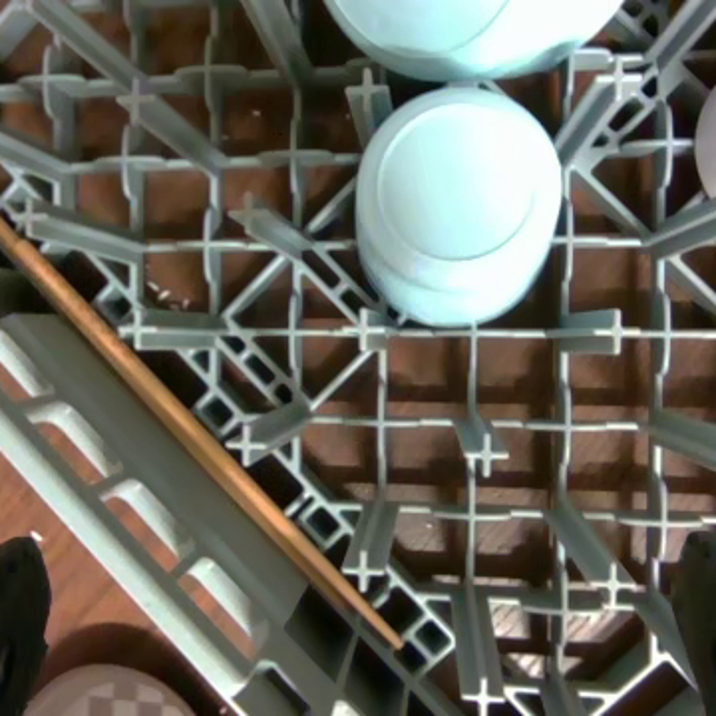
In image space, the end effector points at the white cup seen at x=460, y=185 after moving up.
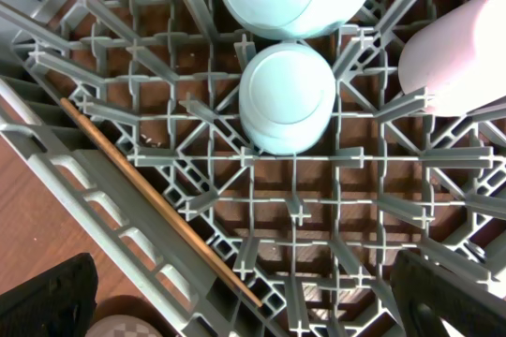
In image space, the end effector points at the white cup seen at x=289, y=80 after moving up.
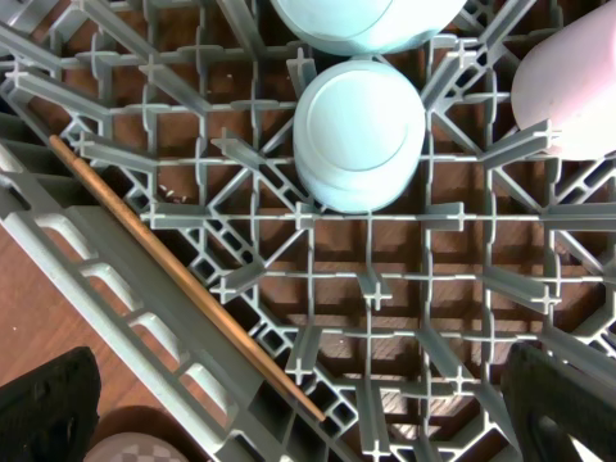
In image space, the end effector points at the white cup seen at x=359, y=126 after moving up.
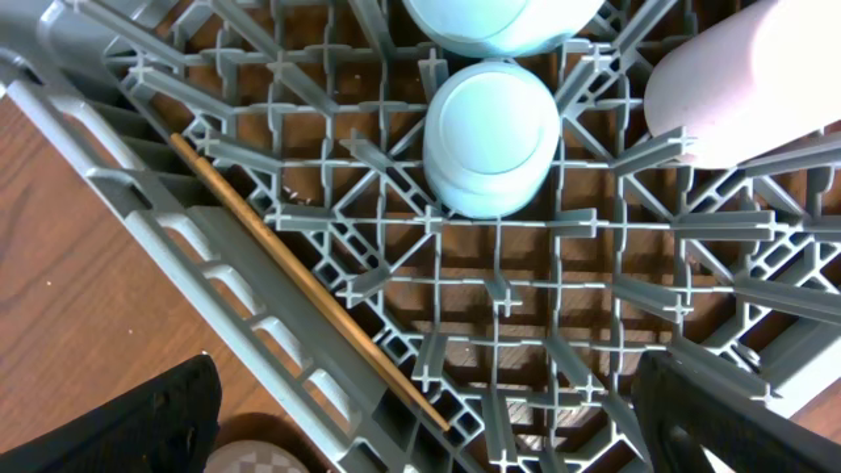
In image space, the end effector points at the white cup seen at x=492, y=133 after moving up.
